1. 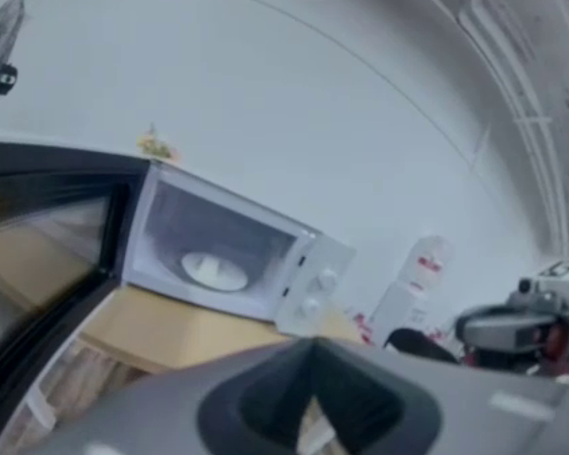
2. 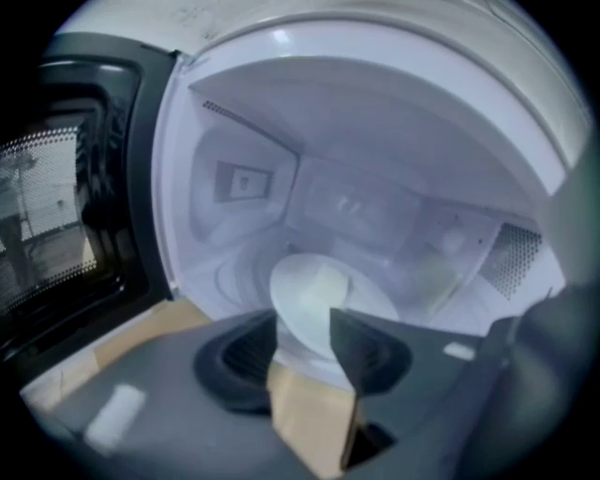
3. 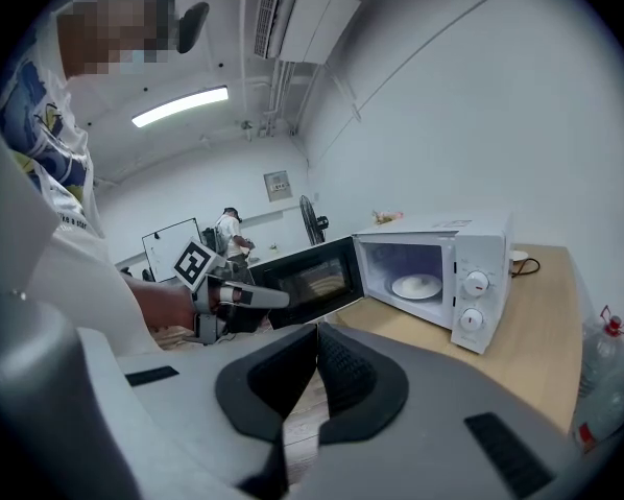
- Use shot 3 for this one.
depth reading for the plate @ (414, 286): 41.1 cm
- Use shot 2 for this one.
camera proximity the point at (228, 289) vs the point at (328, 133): the point at (228, 289)
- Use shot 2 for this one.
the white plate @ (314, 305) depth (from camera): 12.1 cm
